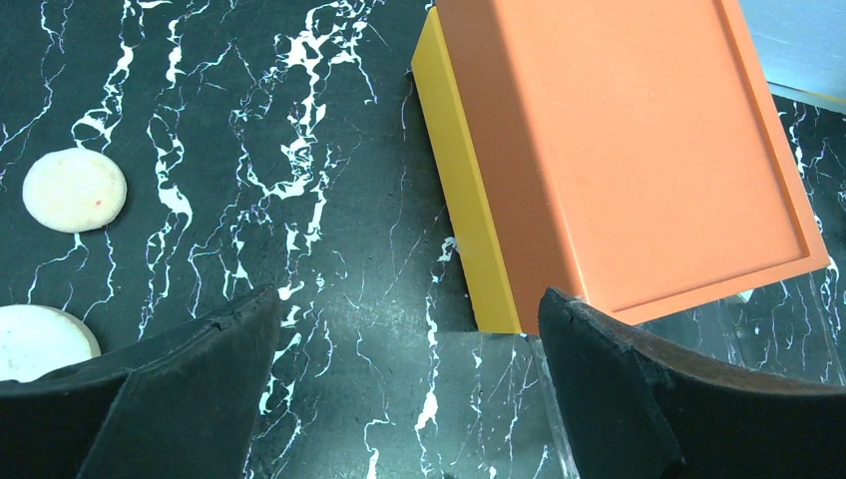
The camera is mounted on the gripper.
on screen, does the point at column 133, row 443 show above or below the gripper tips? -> below
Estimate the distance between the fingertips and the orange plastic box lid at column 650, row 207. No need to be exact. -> about 6 in
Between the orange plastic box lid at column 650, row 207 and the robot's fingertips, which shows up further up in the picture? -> the orange plastic box lid at column 650, row 207
